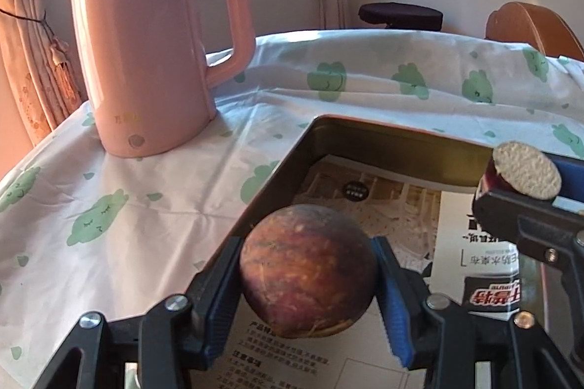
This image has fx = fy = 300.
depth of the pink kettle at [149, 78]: 9 inches.
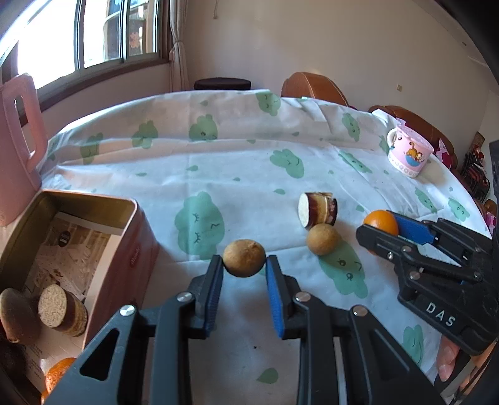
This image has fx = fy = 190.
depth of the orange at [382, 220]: 5 inches.
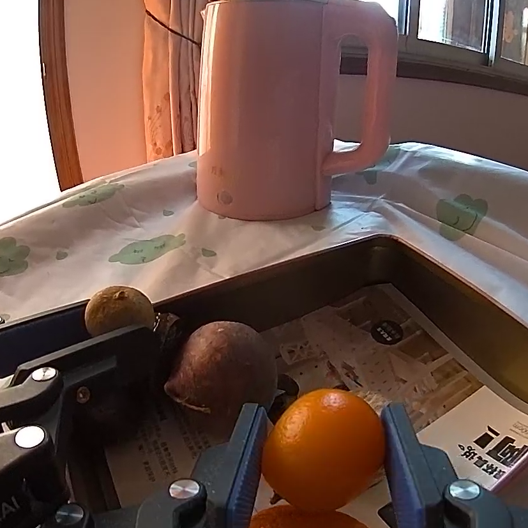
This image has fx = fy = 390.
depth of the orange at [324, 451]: 4 inches.
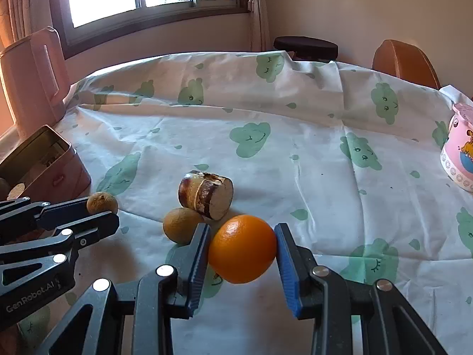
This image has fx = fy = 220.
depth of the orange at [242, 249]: 4 inches.
